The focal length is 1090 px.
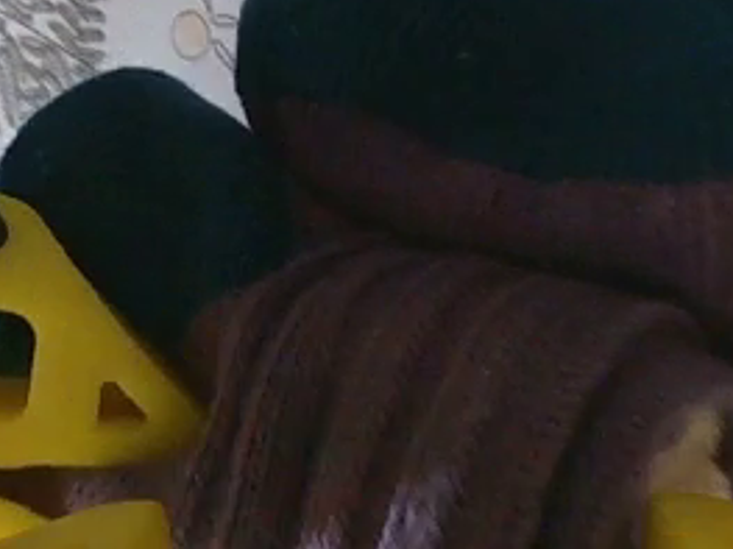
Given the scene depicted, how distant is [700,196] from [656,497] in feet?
0.099

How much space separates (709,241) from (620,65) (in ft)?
0.064

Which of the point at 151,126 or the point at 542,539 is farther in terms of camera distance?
the point at 151,126

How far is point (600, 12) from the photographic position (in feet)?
0.353

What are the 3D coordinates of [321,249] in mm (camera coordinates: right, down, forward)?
(-5, -3, 126)

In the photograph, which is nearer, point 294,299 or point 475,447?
point 475,447

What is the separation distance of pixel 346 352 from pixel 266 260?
0.023m

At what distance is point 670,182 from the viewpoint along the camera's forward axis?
0.347 feet

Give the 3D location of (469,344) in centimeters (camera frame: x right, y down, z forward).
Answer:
(1.0, 0.6, 10.2)

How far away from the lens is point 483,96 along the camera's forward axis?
0.115 meters

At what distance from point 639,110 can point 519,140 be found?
0.013 m

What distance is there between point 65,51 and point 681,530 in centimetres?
14.5

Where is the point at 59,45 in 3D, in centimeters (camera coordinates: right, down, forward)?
(-5.5, -4.1, 19.3)

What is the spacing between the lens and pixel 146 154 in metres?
0.133

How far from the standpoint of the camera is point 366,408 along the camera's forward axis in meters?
0.104

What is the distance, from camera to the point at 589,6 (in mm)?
108

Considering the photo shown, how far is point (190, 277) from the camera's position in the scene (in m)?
0.126

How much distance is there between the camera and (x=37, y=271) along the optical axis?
11.0 cm

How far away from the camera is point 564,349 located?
9.7 cm

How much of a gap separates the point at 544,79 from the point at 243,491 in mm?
51
